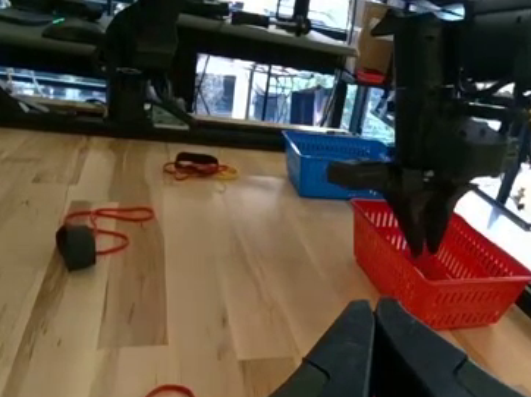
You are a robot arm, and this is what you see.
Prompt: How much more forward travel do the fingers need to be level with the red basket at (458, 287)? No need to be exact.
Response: Around 23 centimeters forward.

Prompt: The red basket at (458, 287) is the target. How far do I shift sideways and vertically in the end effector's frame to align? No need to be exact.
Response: Move 8 centimeters right and 11 centimeters down.

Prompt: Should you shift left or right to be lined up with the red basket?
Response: Looks like right.

